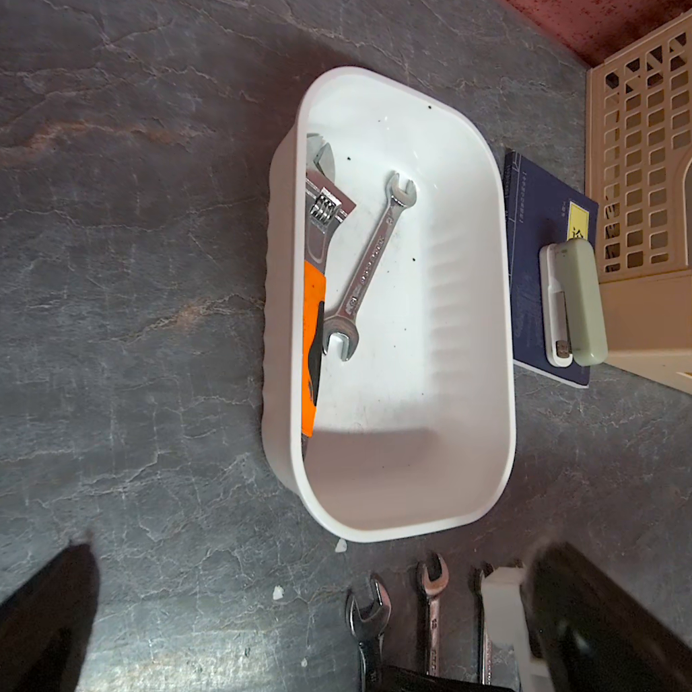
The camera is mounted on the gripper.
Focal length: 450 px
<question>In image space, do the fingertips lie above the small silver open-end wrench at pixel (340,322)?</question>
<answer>no</answer>
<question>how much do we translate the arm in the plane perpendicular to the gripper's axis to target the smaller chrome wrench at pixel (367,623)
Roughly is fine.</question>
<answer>right 3 cm / down 22 cm</answer>
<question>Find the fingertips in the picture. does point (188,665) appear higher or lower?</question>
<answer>lower</answer>
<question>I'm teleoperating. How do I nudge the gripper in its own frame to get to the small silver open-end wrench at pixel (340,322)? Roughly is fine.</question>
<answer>right 2 cm / down 6 cm / forward 21 cm</answer>
